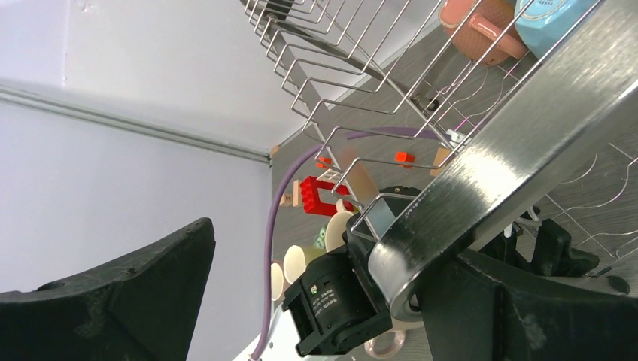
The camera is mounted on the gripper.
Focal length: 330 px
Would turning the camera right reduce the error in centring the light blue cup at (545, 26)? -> yes
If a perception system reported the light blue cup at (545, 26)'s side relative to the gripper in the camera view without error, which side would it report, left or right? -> right
